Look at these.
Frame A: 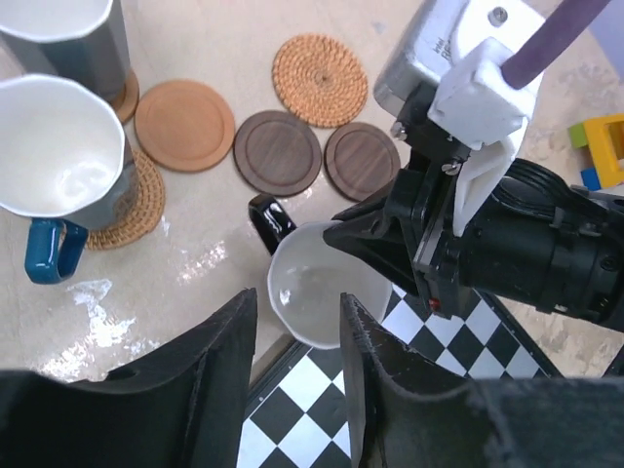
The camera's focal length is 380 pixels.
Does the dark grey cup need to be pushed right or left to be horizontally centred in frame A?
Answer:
right
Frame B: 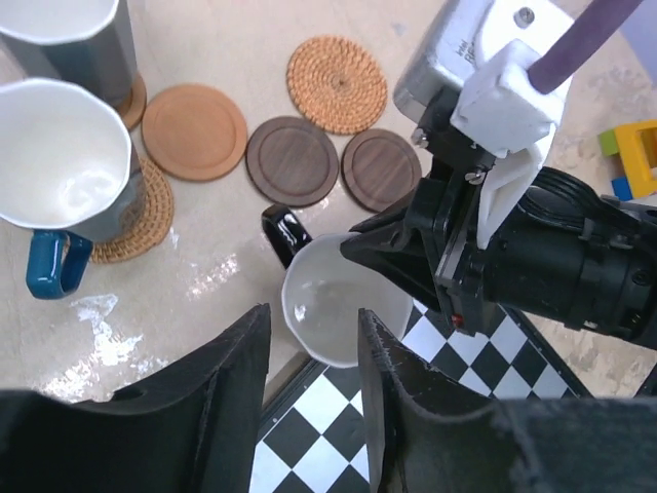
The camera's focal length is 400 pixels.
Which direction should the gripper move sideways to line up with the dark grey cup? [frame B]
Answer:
left
